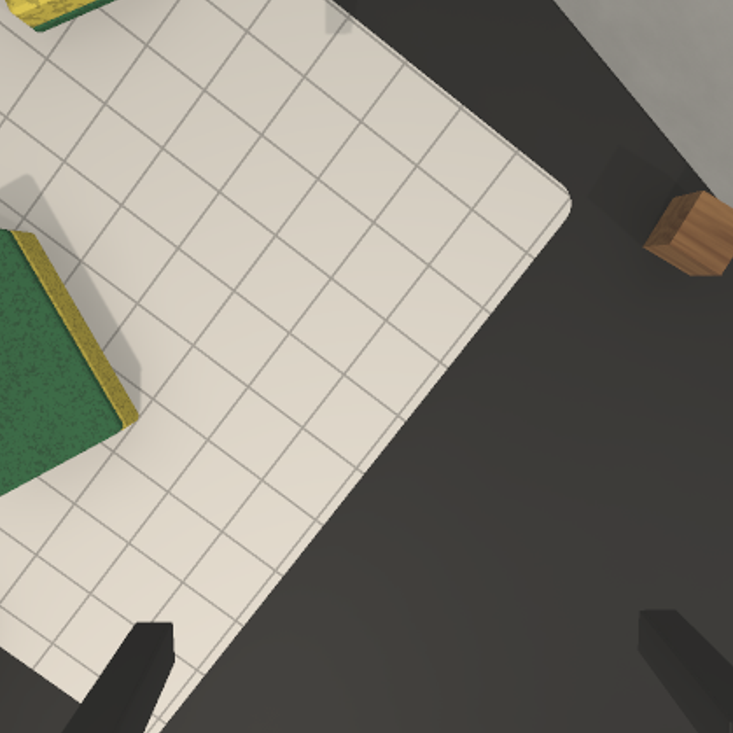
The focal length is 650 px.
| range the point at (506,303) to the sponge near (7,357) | 232 mm. |
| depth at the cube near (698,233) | 288 mm. |
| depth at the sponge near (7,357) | 289 mm. |
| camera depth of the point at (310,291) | 315 mm. |
